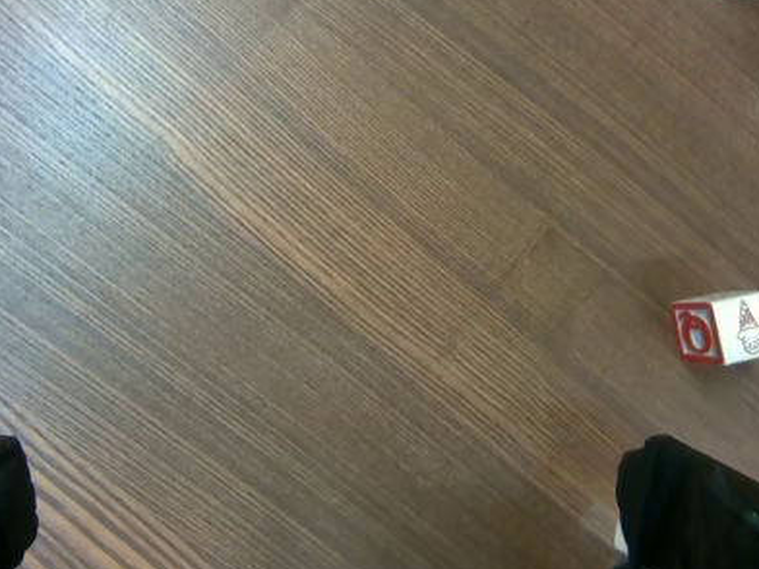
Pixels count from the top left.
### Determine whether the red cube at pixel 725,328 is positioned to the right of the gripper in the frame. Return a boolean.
True

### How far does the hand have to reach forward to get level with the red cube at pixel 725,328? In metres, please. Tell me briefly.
0.170 meters or so.

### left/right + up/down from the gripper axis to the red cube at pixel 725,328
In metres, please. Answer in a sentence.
The gripper should go 0.177 meters right and 0.085 meters down.

